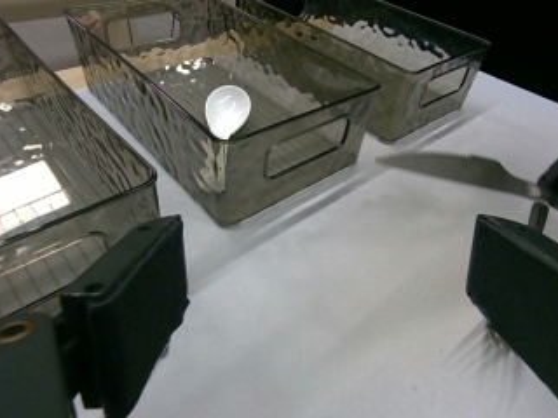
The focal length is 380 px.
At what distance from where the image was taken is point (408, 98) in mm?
341

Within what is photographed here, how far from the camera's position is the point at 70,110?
0.269m

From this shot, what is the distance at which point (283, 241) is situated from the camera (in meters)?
0.273

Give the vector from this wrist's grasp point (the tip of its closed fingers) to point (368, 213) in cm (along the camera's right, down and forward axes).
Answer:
(5.7, -0.4, 18.8)

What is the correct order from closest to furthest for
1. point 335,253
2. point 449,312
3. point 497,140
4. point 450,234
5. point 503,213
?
point 449,312 → point 335,253 → point 450,234 → point 503,213 → point 497,140

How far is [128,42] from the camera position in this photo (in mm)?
409

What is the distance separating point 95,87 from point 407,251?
332 mm

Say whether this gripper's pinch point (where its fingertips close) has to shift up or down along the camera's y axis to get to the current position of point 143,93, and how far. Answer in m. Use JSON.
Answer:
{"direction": "up", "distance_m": 0.094}

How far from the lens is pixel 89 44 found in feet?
1.104

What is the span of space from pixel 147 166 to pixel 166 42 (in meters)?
0.291

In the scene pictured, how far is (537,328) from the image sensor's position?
0.069m

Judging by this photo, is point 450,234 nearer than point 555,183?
No

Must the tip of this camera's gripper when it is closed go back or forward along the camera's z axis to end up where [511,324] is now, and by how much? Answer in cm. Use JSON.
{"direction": "back", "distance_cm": 3.8}

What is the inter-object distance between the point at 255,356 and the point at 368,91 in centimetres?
20.7

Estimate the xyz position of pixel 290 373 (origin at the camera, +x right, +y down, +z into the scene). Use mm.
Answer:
(6, 90, 205)

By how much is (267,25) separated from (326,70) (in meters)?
0.087

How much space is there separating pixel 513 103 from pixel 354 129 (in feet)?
0.969

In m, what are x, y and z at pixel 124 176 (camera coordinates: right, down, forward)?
(-0.096, -0.020, 0.242)

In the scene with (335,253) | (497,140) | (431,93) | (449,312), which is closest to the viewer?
(449,312)

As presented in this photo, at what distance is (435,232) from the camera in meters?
0.291

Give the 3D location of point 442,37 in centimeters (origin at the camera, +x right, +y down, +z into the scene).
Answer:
(19.2, -20.2, 43.4)

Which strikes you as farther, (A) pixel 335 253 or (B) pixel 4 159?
(B) pixel 4 159

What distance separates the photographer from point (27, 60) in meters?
0.309

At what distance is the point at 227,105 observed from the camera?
1.188 feet

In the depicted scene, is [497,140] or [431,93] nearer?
[431,93]

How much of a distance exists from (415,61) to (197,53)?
271 mm

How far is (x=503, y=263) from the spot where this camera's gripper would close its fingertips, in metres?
0.048
